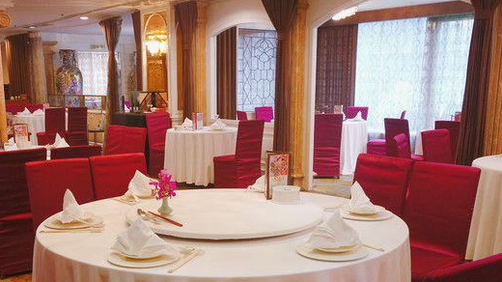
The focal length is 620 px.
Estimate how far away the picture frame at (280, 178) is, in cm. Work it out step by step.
Edges: (270, 151), (269, 199)
Physical span ≈ 26.5 cm
Apparent span = sqrt((270 - 269)^2 + (199 - 151)^2) = 48 px
Depth = focal length * physical span / apparent span = 620 * 26.5 / 48 = 342.3 cm
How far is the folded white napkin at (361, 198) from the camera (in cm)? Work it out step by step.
Edges: (352, 184), (376, 213)
Physical span ≈ 19.1 cm
Apparent span = sqrt((376 - 352)^2 + (213 - 184)^2) = 38 px
Depth = focal length * physical span / apparent span = 620 * 19.1 / 38 = 311.6 cm
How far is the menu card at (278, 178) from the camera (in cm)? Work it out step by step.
Edges: (270, 151), (269, 199)
Physical span ≈ 26.5 cm
Apparent span = sqrt((270 - 269)^2 + (199 - 151)^2) = 48 px
Depth = focal length * physical span / apparent span = 620 * 26.5 / 48 = 342.3 cm
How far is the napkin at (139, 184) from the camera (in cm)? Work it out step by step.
Edges: (138, 170), (124, 199)
Physical span ≈ 18.8 cm
Apparent span = sqrt((138 - 124)^2 + (199 - 170)^2) = 32 px
Depth = focal length * physical span / apparent span = 620 * 18.8 / 32 = 364.2 cm
